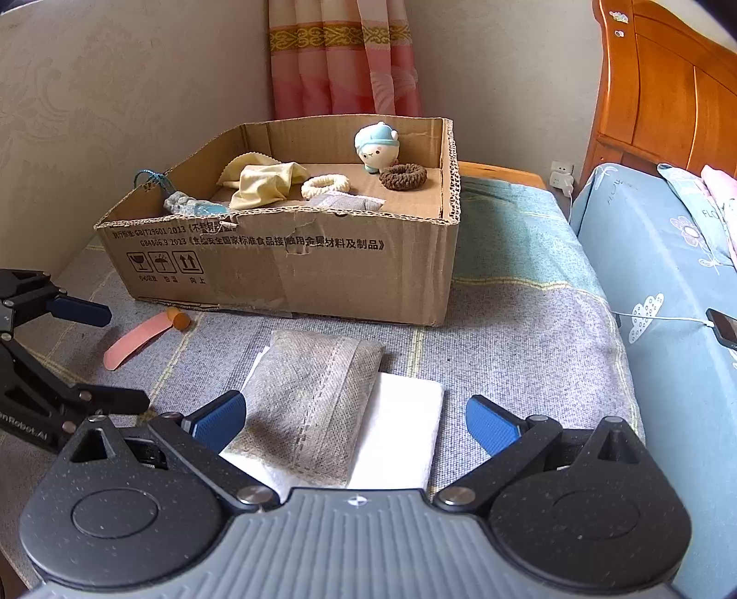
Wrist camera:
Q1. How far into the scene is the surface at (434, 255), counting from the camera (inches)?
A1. About 6.6 in

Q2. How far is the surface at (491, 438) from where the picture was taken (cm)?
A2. About 10.9 cm

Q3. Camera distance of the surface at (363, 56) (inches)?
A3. About 24.6 in

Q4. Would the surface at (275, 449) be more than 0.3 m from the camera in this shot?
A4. No

